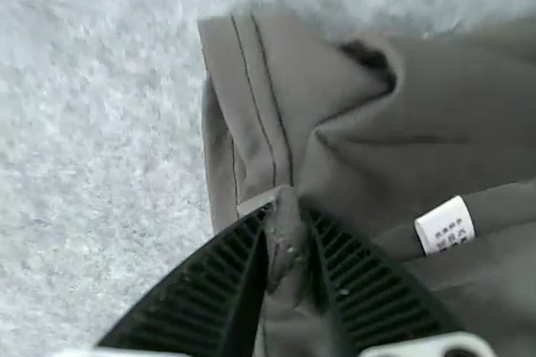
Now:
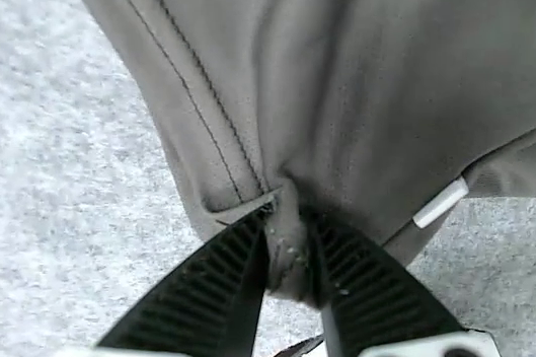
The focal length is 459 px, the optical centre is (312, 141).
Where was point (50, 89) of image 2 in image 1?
[153, 249]
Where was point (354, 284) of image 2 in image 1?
on the gripper
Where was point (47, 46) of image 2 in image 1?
[163, 222]
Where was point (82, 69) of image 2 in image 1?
[181, 241]
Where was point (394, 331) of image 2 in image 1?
on the gripper
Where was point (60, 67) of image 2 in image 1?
[166, 237]
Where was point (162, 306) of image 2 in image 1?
on the gripper
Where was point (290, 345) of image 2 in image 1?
out of view
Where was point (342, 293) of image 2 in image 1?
on the gripper
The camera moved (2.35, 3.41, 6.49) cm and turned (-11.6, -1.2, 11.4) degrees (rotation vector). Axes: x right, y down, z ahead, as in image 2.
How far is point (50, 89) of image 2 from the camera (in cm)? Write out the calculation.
In image 1: (153, 249)
Lens distortion: small
Corrected for the turn = (153, 249) rotated by (11.6, 1.2, -11.4) degrees = (183, 181)
Disparity in x = 183 - 50 = 133 px
Pixels from centre = 183 - 312 = -129 px
Depth = (focal length * move right - pixels from centre * move ahead) / disparity = (459 * 2.35 - (-129) * 6.49) / 133 = (1078.65 - (-837.21)) / 133 = 1915.86 / 133 = 14.4 cm
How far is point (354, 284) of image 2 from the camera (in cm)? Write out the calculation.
In image 1: it moves with the camera, so can't triangulate
Depth by eye ≈ 9.5 cm
